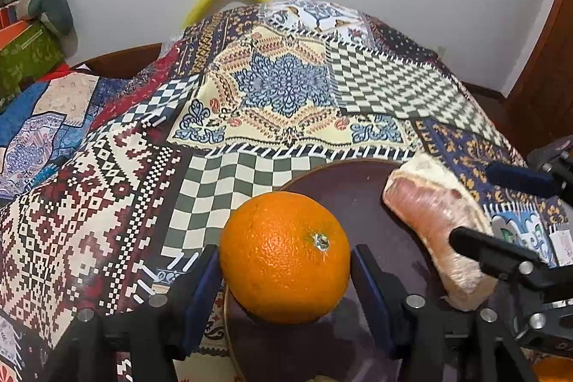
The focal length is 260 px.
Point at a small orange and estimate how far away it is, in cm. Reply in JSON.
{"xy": [283, 249], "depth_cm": 9.7}
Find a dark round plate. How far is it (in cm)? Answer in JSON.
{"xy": [274, 357], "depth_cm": 11.4}
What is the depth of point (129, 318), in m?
0.065
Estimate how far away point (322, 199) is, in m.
0.173
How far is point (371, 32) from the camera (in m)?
0.403
